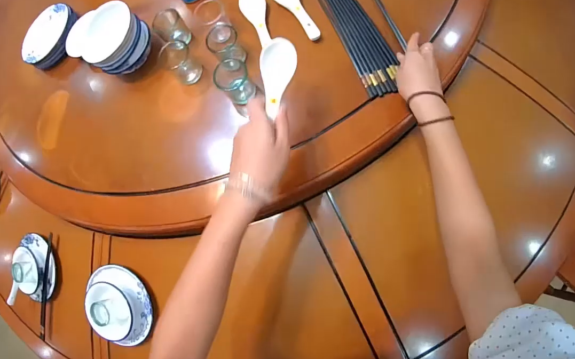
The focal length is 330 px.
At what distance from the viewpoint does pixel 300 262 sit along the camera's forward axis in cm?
51.7

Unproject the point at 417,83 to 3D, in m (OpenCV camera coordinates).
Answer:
(0.165, -0.119, 0.378)

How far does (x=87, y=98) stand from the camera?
0.543m

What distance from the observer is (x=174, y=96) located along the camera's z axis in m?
0.522

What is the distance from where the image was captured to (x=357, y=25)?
488 millimetres

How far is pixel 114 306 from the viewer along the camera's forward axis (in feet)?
1.782

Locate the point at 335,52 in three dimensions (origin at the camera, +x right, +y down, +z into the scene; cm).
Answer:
(8.1, -21.0, 51.4)

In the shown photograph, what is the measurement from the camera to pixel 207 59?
52.0 cm

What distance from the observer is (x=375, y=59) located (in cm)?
47.5

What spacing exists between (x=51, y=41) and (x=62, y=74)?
0.105 m

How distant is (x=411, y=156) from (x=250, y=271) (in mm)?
323

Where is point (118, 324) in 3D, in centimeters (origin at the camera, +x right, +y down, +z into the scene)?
(-31.4, 27.8, 51.2)

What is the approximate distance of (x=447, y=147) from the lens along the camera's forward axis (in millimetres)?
353

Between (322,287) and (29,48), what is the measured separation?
0.821 meters

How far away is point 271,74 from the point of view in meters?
0.371
